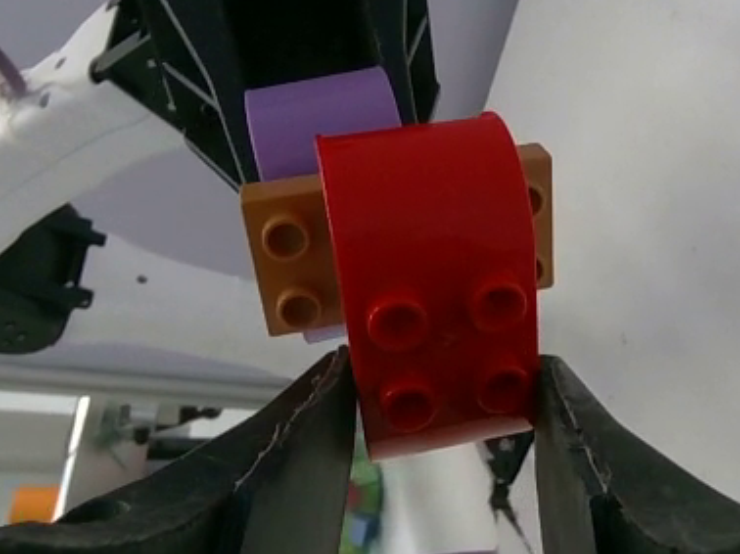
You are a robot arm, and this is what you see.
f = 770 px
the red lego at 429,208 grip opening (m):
0.031
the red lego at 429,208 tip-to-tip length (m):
0.055
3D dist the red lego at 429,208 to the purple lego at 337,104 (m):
0.056
